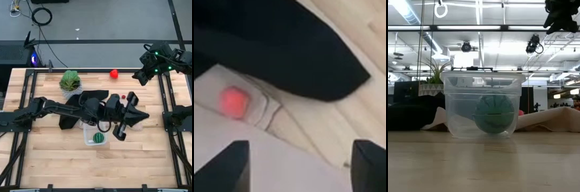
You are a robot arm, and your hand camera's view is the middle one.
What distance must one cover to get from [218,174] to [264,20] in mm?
383

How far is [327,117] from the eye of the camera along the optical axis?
0.423 meters

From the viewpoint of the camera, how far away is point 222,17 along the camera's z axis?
1.452 ft

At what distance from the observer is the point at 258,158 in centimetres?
42.7

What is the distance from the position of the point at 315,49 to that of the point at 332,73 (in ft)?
0.101

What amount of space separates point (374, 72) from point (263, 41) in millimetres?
115

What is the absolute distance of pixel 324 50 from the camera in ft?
1.423

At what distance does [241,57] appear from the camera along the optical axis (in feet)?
1.382

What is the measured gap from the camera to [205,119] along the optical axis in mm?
455

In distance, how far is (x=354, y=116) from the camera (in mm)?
416

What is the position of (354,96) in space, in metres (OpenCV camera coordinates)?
(0.062, 0.000, 0.421)

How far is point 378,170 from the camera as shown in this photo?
3.51 inches

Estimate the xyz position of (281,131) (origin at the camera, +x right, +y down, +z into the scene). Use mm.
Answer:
(-9, 35, 430)

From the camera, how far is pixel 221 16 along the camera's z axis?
443mm

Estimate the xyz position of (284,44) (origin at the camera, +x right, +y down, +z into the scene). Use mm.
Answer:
(-6, -52, 436)
